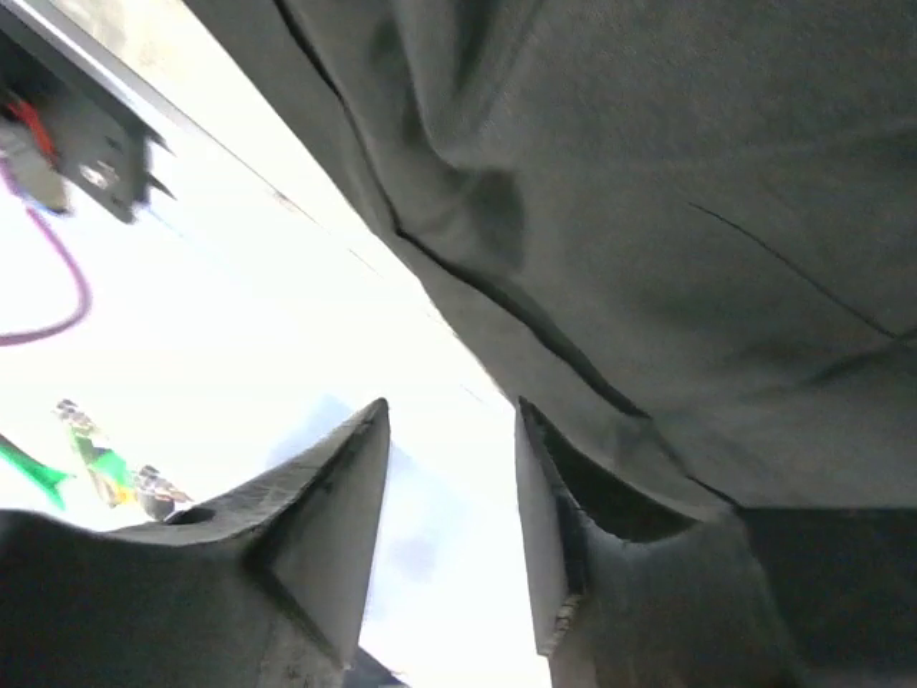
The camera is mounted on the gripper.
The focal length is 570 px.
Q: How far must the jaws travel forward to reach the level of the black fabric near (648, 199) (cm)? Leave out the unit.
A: 5.3
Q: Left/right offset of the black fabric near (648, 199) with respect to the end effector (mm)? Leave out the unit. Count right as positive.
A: 56
